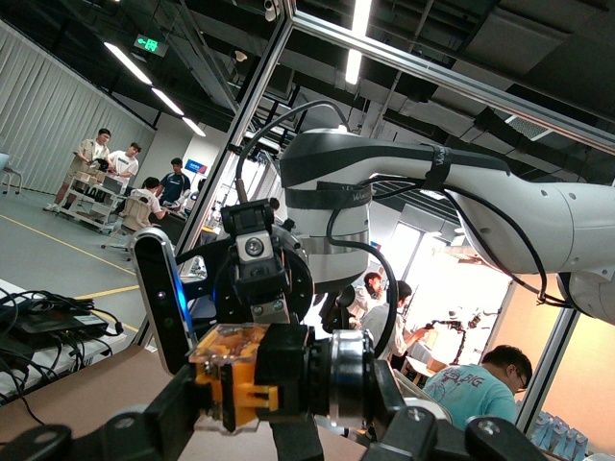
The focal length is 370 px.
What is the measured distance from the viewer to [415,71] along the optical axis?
1.151m

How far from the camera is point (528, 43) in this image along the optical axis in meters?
2.671

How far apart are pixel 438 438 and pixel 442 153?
0.309m

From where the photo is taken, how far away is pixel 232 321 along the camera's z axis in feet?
0.700

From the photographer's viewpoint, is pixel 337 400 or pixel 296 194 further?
pixel 296 194

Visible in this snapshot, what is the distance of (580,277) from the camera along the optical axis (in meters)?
0.455

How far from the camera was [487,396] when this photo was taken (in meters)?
1.578

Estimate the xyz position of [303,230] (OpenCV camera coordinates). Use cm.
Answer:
(-0.7, -0.4, 37.0)

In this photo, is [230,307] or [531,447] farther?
[230,307]

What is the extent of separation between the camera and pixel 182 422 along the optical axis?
12.9cm

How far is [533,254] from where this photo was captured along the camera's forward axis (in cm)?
38.6

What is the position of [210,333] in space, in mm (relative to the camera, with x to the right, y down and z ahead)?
(-40, 40, 149)

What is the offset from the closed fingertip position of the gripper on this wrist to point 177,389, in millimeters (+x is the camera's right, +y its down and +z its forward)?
(-37, -7, -33)

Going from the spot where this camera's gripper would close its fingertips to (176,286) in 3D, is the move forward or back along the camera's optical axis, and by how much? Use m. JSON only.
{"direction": "forward", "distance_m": 0.033}

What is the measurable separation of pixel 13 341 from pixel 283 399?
0.997 m

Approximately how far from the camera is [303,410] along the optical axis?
5.15 inches

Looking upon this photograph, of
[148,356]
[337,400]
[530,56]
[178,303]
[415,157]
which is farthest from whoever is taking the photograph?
[530,56]

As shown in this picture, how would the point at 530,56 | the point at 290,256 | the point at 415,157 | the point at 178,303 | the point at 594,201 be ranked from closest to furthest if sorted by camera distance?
the point at 178,303 → the point at 290,256 → the point at 415,157 → the point at 594,201 → the point at 530,56

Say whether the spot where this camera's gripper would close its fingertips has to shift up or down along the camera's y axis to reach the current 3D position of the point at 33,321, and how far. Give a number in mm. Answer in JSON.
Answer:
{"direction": "down", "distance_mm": 154}

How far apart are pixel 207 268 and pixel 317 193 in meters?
0.159

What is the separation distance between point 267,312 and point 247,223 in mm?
53

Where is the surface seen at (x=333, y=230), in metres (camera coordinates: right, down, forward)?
(0.023, -0.004, 0.366)

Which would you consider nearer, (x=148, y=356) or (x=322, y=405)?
(x=322, y=405)

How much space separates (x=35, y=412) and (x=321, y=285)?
703 mm

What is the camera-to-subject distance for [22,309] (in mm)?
921

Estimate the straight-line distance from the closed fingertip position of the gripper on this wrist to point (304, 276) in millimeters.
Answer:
90

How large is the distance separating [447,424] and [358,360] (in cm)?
3.4
